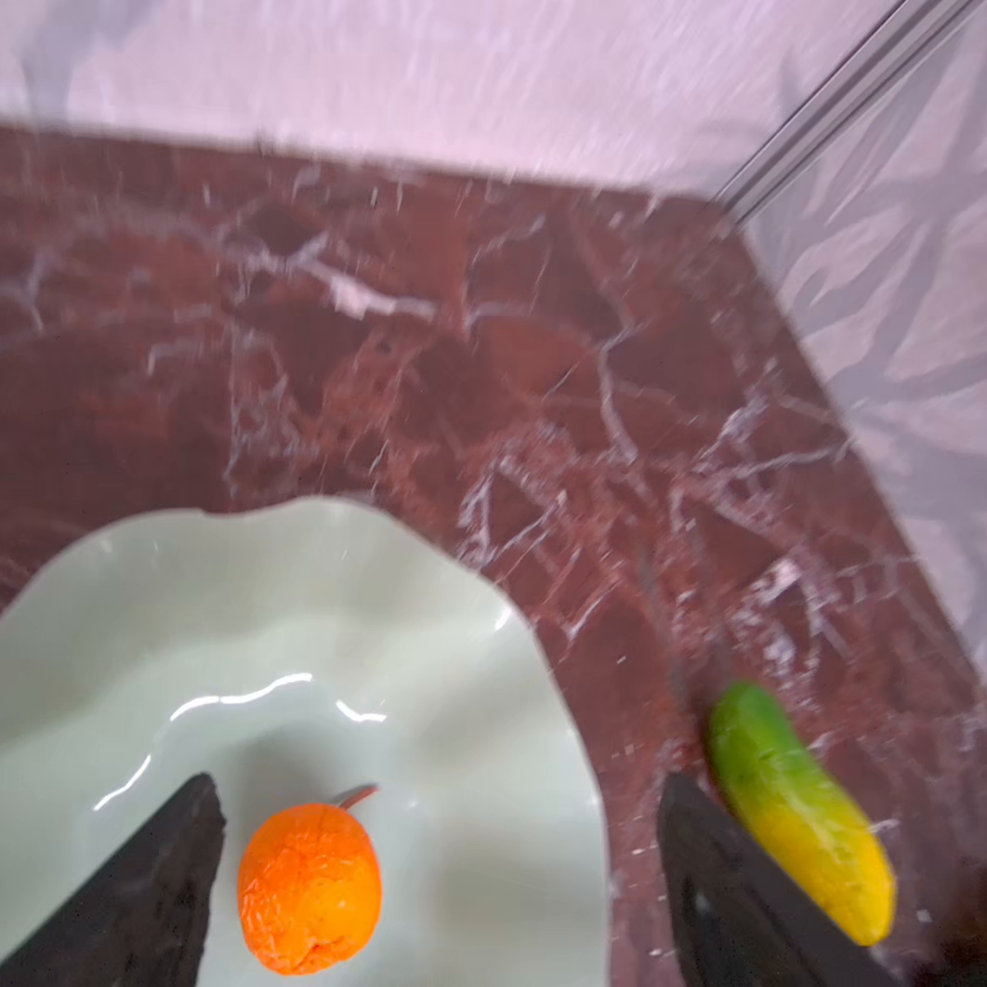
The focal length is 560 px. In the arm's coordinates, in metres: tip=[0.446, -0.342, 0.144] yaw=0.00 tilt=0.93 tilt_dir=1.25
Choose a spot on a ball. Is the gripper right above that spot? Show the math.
Ball: at (310, 889)
Where the gripper would land: (288, 772)
Gap right in the image ≈ 0.003 m
Gap up in the image ≈ -0.030 m
Image right, in the arm's axes = (cos(yaw), sin(yaw)) = (cos(0.00), sin(0.00)) = (1.000, 0.000)
Image up, in the arm's axes = (-sin(yaw), cos(yaw)) = (0.000, 1.000)
Move = gap right × image right + gap up × image up = 0.003 × (1.000, 0.000) + (-0.030) × (0.000, 1.000) = (0.003, -0.030) m
Goal = tip + move = (0.446, -0.342) + (0.003, -0.030) = (0.449, -0.372) m
Distance to move = √(0.003² + (-0.030)²) = 0.030 m
Lined up (within 0.02 m)? 0.030 ≥ 0.02, so no
